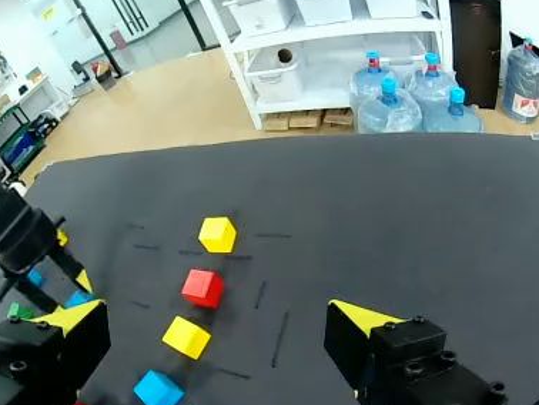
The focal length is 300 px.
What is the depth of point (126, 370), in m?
0.290
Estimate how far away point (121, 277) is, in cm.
39.0
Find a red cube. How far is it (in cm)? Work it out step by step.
Location: (204, 287)
Edges: (185, 280), (219, 294)
Apparent size = sqrt((219 - 185)^2 + (294 - 280)^2) = 37 px
Real size ≈ 3.9 cm
Depth = focal length * real size / apparent size = 300 * 3.9 / 37 = 31.6 cm
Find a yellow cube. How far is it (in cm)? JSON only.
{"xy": [184, 337], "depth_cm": 26.6}
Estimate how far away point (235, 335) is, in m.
0.279
